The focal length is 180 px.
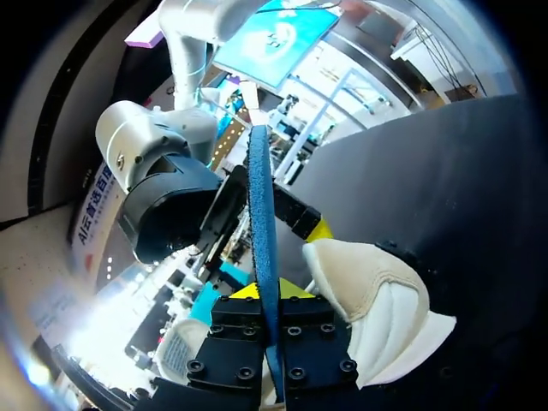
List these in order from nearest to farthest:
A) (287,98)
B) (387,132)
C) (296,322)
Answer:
(296,322) < (387,132) < (287,98)

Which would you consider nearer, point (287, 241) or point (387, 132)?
point (387, 132)

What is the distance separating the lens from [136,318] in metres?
3.714

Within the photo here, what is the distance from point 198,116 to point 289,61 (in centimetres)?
132.2

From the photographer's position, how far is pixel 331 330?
6.1 centimetres

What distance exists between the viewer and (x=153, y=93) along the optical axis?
4154mm

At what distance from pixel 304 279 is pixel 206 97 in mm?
610

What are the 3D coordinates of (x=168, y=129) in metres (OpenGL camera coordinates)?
(-0.122, 0.094, -0.172)

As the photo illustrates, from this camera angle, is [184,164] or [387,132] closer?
[184,164]

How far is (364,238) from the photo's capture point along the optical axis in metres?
0.228

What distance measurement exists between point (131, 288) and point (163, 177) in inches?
272.48

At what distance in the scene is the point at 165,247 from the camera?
11.9 cm

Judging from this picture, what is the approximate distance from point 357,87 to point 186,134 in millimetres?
3016

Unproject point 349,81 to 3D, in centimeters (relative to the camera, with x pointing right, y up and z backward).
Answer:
(120.8, 200.7, -213.2)

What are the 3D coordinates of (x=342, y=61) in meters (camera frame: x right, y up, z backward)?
(1.149, 2.461, -2.082)

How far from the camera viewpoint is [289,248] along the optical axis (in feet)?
1.553

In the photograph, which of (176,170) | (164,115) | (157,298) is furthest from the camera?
(157,298)

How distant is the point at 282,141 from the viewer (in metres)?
2.926

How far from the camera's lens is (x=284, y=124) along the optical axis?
2.902m

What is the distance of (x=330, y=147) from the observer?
65.3 centimetres

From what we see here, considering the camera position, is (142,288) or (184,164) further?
(142,288)

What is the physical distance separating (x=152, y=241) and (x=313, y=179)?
0.599m

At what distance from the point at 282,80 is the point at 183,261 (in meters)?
5.830
